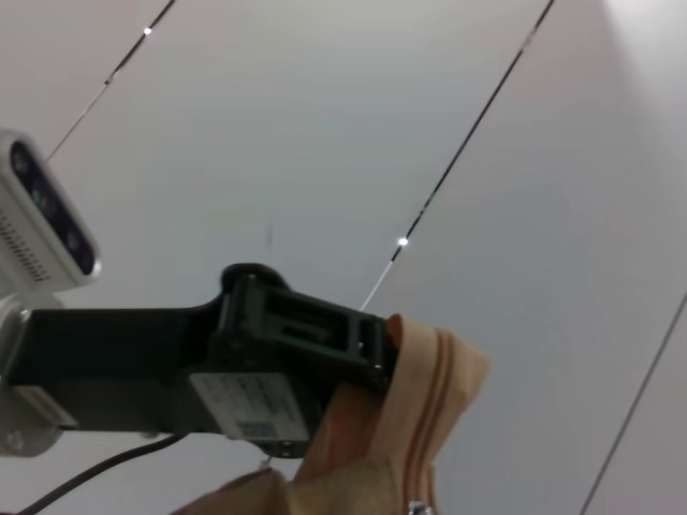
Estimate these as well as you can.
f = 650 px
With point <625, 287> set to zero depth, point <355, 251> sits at 0.194 meters.
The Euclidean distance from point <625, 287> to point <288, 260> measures 0.372 meters.
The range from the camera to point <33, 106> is 0.667 meters.
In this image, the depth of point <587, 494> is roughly 0.543 meters.
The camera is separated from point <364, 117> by 0.818 meters.
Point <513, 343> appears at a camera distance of 0.674 meters.
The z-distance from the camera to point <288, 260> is 0.780 meters.
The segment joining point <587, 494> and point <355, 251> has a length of 0.391 meters.
